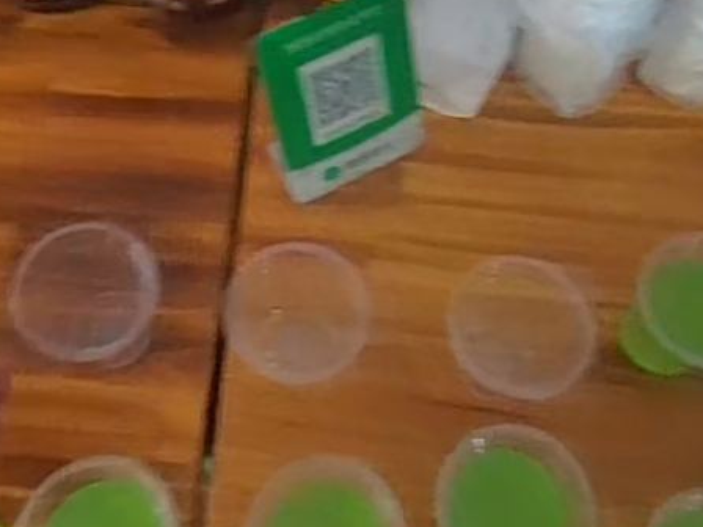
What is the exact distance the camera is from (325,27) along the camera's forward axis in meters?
0.57

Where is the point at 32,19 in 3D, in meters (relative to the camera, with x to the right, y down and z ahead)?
(-0.268, -0.206, 0.718)

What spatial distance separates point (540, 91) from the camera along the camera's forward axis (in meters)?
0.71

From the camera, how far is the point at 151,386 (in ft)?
2.02

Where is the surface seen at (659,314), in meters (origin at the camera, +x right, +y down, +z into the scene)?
(0.189, 0.028, 0.570)

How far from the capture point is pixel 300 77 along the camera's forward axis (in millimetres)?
588

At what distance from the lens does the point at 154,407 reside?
60.9 centimetres

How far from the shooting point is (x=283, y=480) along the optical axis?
1.719 ft

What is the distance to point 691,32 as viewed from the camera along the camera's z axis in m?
0.64

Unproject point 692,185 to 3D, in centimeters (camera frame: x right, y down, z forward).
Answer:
(28.8, -7.0, 77.1)

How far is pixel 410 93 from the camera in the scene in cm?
64.2

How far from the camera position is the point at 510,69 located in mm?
714
